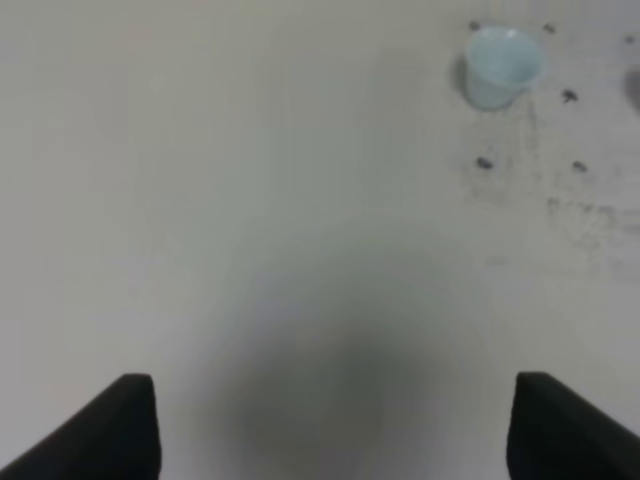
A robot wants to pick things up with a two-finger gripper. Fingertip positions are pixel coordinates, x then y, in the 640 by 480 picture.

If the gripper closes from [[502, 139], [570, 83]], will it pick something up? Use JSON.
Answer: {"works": false, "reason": "slips"}

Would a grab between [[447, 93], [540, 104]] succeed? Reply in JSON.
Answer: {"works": true}

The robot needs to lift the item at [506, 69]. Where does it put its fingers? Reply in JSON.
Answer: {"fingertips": [[444, 64], [544, 101]]}

